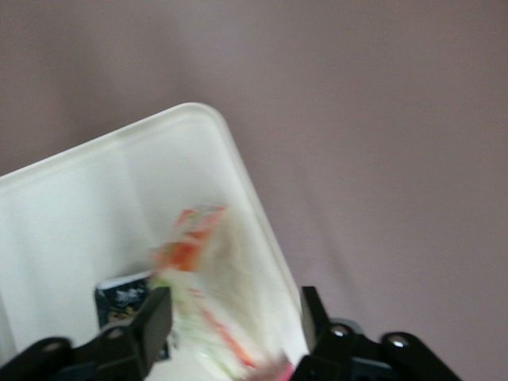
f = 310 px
Relative to my fingers, the tray at [88, 206] is on my left.
Straight-line range from the fingertips to the sandwich at [199, 263]: 10.8 cm.
Relative to the jaws and in their own frame, the small black pack at [120, 298] is 10.2 cm left, 4.4 cm down and 8.5 cm forward.
To be level with the tray at [88, 206], the gripper must still advance 13.4 cm.
